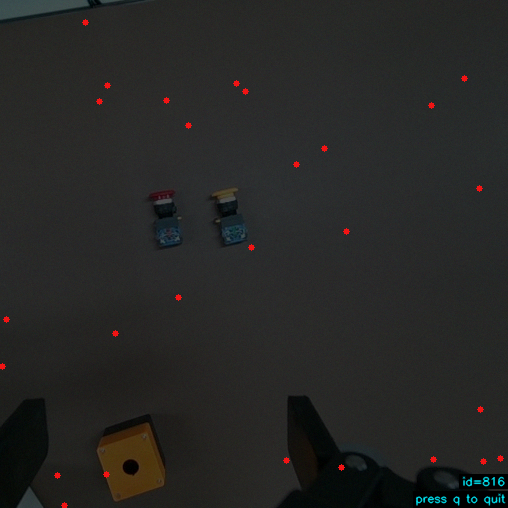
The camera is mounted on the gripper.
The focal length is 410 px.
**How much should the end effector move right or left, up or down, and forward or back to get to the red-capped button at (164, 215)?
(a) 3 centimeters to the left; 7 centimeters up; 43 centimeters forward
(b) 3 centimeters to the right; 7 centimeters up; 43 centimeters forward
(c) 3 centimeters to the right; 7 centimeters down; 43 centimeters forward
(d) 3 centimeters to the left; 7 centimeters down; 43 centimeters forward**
a

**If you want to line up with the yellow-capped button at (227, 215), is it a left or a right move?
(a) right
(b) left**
a

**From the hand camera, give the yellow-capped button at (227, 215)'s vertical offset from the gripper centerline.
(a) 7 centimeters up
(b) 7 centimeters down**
a

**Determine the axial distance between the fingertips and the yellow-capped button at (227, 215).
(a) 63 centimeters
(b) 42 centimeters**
b

